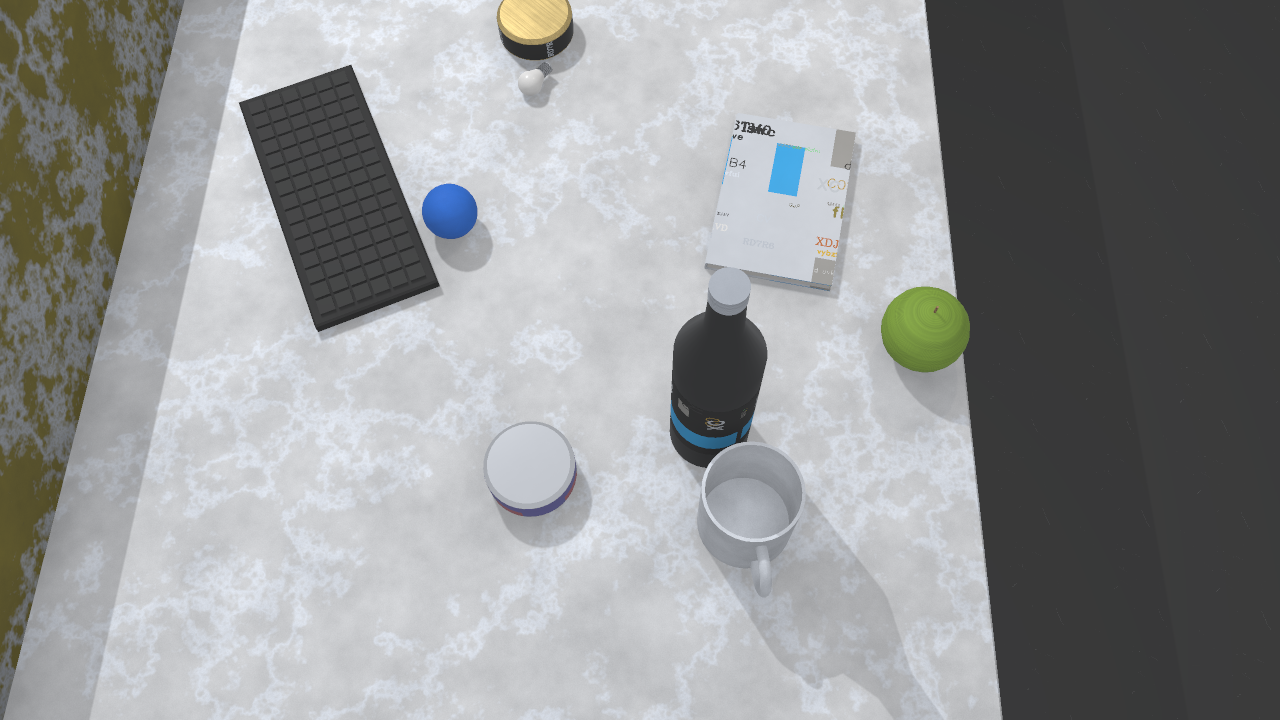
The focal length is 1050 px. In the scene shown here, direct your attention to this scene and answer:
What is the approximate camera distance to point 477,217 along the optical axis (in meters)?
1.119

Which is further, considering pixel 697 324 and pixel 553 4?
pixel 553 4

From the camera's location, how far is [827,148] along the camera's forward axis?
1.134 metres

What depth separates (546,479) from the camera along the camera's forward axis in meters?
0.966

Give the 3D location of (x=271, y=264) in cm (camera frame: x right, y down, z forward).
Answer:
(-38.4, -9.9, 109.9)

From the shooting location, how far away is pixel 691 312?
1.071m

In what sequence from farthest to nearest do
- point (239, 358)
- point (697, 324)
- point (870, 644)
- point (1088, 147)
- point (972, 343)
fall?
point (1088, 147)
point (972, 343)
point (239, 358)
point (870, 644)
point (697, 324)

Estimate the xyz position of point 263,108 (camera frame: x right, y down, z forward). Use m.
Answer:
(-0.413, -0.276, 1.158)

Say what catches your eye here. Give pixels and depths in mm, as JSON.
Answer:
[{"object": "can", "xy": [530, 468], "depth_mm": 970}, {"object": "book", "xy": [782, 201], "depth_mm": 1108}]

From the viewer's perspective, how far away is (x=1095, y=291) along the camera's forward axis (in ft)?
5.809

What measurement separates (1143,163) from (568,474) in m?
1.393

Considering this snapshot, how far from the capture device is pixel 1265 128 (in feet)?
6.227

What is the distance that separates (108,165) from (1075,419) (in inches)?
55.37

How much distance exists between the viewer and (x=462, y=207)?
1.066 m

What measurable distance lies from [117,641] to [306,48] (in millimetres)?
671

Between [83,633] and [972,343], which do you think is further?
[972,343]

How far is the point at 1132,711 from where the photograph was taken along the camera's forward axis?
1502 mm

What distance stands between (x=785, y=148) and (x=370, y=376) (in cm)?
49.7
